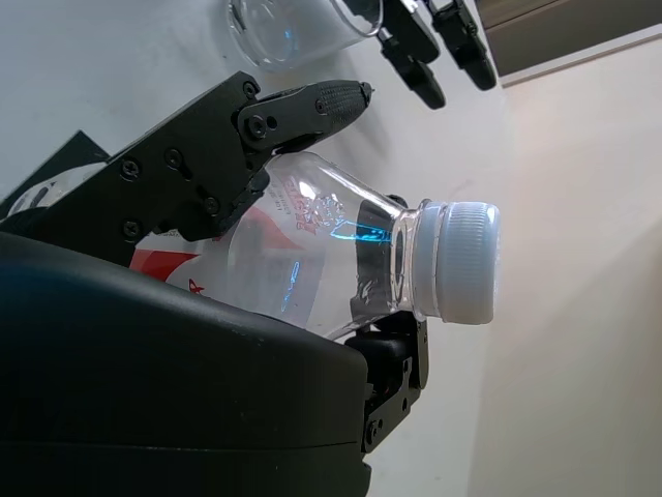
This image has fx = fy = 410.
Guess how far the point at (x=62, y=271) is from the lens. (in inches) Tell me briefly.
I'd estimate 1.9 inches.
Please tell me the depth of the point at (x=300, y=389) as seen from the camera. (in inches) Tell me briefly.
It's roughly 2.8 inches from the lens.
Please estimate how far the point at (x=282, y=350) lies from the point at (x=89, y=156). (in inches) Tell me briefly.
About 7.6 inches, straight-line.
